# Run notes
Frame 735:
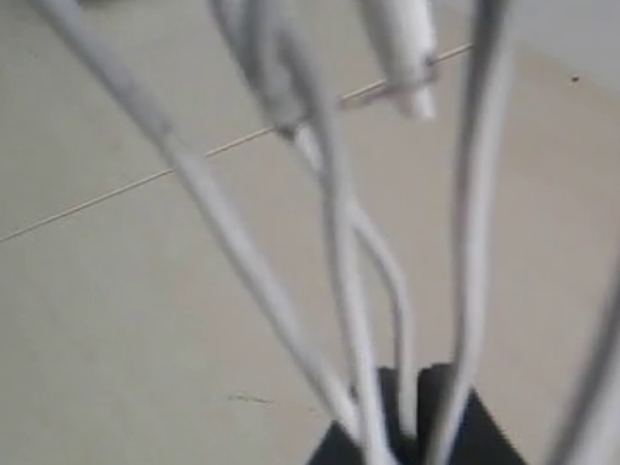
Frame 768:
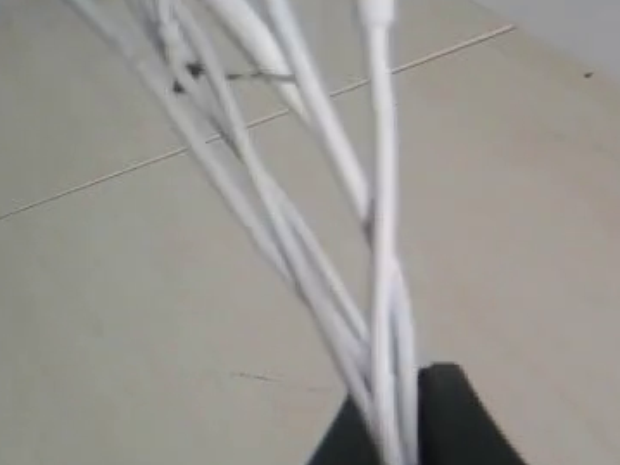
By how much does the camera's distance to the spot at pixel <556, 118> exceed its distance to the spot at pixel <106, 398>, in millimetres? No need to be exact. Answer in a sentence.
Along the optical axis, the spot at pixel <556, 118> is offset behind the spot at pixel <106, 398> by 180 millimetres.
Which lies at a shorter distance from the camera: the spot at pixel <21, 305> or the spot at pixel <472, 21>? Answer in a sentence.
Looking at the spot at pixel <21, 305> and the spot at pixel <472, 21>, what sits nearer the lens is the spot at pixel <21, 305>.
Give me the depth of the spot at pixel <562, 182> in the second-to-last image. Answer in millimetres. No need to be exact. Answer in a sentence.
Seen from the camera, the spot at pixel <562, 182> in the second-to-last image lies at a depth of 658 millimetres.
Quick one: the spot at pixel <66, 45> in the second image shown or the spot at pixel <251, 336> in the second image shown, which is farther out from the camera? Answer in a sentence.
Of the spot at pixel <251, 336> in the second image shown and the spot at pixel <66, 45> in the second image shown, the one with the larger depth is the spot at pixel <66, 45> in the second image shown.
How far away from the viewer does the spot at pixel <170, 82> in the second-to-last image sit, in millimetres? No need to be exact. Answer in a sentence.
The camera's distance to the spot at pixel <170, 82> in the second-to-last image comes out to 863 millimetres.
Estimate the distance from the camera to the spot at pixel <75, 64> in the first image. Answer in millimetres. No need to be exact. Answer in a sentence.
The spot at pixel <75, 64> in the first image lies at roughly 914 millimetres from the camera.
